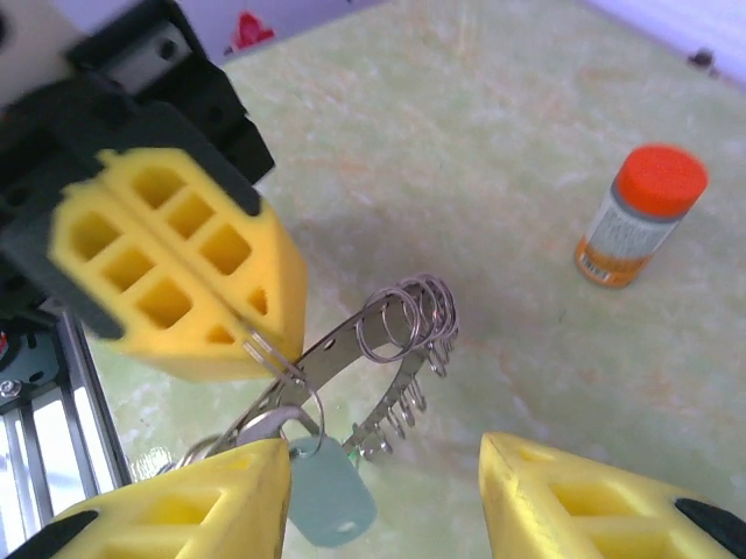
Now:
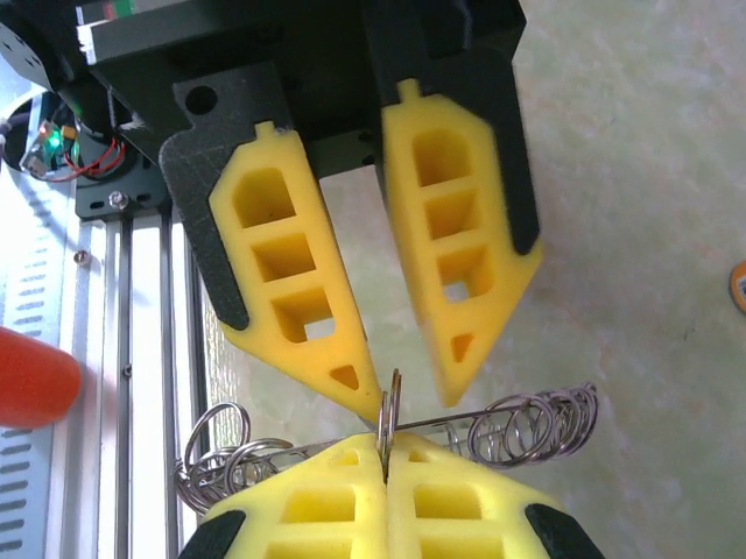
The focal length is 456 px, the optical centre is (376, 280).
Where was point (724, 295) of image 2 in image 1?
[576, 274]
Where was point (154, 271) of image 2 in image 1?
[66, 444]
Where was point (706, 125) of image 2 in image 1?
[513, 146]
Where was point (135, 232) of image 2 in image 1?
[36, 412]
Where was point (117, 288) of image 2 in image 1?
[29, 476]
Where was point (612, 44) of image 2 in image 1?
[420, 108]
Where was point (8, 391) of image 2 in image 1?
out of view
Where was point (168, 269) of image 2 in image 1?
[80, 436]
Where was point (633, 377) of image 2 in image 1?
[532, 371]
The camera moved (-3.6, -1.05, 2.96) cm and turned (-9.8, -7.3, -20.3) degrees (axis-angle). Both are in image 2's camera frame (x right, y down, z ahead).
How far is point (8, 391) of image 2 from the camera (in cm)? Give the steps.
In image 1: out of view, so can't triangulate
Depth by eye ~ 24.7 cm
